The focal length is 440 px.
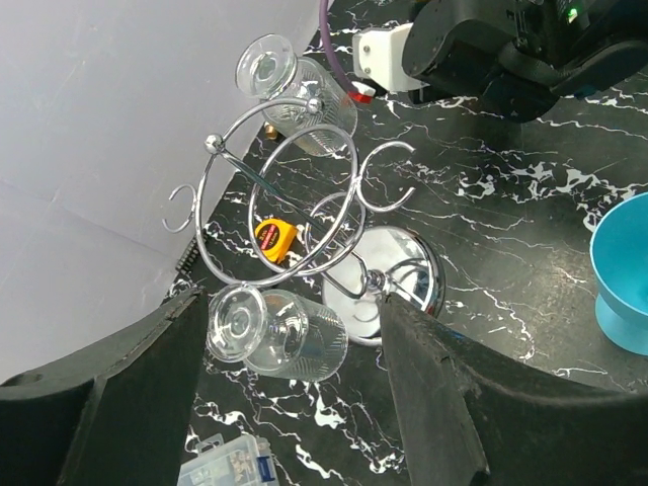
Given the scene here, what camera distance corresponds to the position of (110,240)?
0.60 m

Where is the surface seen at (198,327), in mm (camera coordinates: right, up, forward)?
(-39, -27, 136)

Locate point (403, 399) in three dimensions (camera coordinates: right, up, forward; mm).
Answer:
(21, -42, 118)

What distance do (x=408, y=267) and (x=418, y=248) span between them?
25 mm

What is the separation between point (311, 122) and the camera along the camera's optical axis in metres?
0.38

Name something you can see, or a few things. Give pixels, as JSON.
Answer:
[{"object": "clear glass", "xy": [277, 329]}, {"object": "loop stand", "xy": [381, 284]}]

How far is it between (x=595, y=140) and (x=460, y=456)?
0.48 meters

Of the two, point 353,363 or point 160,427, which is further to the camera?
point 353,363

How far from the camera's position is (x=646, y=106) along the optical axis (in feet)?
1.48

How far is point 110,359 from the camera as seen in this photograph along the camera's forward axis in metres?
0.08

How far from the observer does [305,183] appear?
2.079 feet

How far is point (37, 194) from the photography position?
512 mm

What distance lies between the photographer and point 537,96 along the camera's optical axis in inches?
13.11

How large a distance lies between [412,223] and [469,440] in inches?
18.43

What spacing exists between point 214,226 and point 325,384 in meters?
0.32

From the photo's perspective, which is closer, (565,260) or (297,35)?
(565,260)

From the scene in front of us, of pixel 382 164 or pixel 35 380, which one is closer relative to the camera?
pixel 35 380

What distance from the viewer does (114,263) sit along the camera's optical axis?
0.62m
